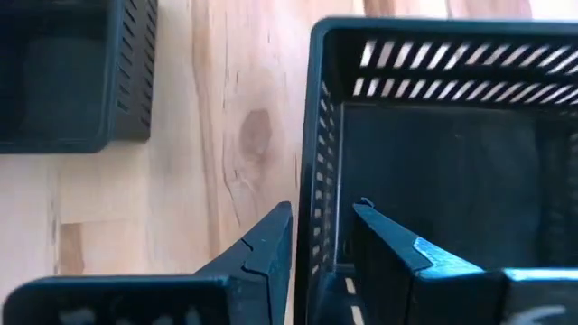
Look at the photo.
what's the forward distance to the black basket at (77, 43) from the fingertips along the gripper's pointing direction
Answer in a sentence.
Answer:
Ignoring sideways offset, the black basket at (77, 43) is ahead of the fingertips along the gripper's pointing direction by 86 mm.
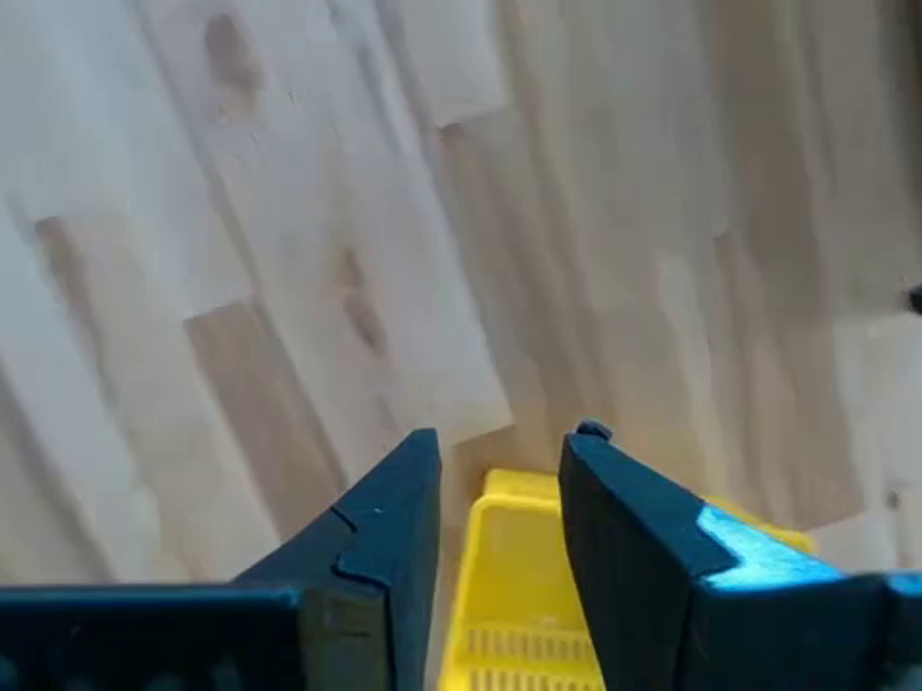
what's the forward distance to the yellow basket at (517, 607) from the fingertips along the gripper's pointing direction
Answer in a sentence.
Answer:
Ignoring sideways offset, the yellow basket at (517, 607) is ahead of the fingertips along the gripper's pointing direction by 170 mm.
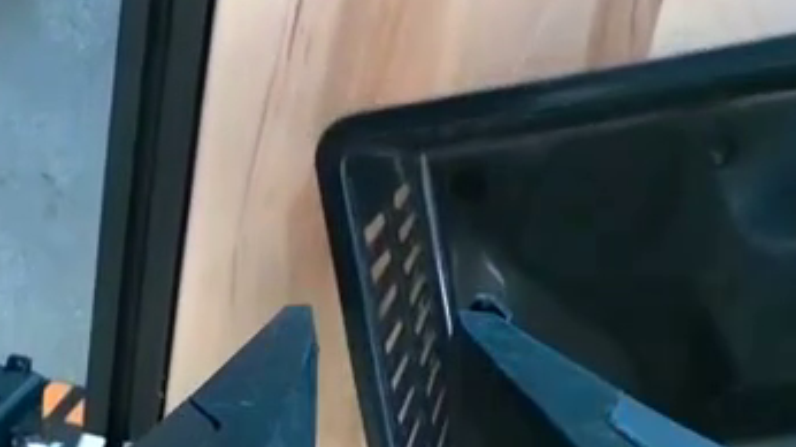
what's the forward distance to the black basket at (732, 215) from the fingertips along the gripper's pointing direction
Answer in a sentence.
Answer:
Ignoring sideways offset, the black basket at (732, 215) is ahead of the fingertips along the gripper's pointing direction by 61 mm.
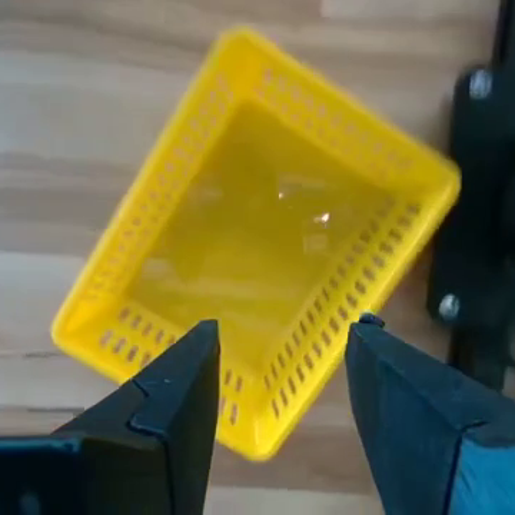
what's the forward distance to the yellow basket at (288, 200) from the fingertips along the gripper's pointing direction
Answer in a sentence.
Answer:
Ignoring sideways offset, the yellow basket at (288, 200) is ahead of the fingertips along the gripper's pointing direction by 148 mm.
